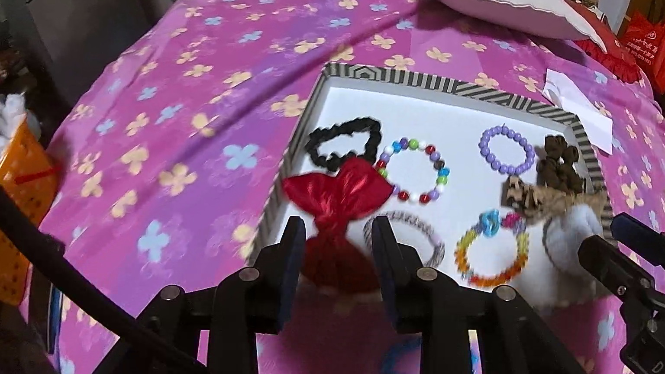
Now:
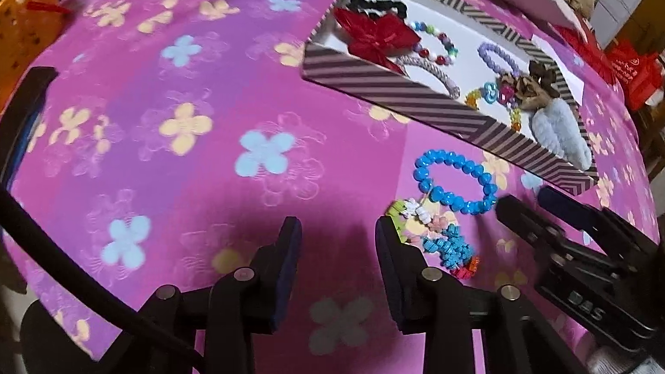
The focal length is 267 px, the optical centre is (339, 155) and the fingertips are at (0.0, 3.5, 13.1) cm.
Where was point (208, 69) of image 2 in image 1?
[178, 267]
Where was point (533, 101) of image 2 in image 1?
[546, 214]
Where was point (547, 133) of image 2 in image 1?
[563, 253]
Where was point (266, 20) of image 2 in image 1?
[222, 190]
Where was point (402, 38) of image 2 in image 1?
[367, 195]
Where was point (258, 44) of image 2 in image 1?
[216, 233]
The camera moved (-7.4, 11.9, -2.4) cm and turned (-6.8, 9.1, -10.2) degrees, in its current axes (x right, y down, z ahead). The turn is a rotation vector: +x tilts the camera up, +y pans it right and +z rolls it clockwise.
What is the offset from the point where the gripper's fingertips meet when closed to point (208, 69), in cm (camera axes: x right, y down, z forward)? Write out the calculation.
In image 1: (178, 267)
Lens distortion: too large to triangulate
Depth by eye ≈ 19.3 cm
Right of the camera ≈ -10.9 cm
Down from the camera ≈ -7.2 cm
Offset = (right, down, depth) - fingertips = (-10.9, -7.2, 19.3) - (0.0, 3.5, 13.1) = (-10.9, -10.7, 6.2) cm
Between the fingers? no
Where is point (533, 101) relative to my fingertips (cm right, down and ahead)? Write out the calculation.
In image 1: (546, 214)
Lens distortion: too large to triangulate
Depth by eye ≈ 23.6 cm
Right of the camera ≈ 21.6 cm
Down from the camera ≈ -6.1 cm
Offset = (right, down, depth) - fingertips = (21.6, -6.1, 23.6) - (0.0, 3.5, 13.1) = (21.6, -9.6, 10.5) cm
Between the fingers? no
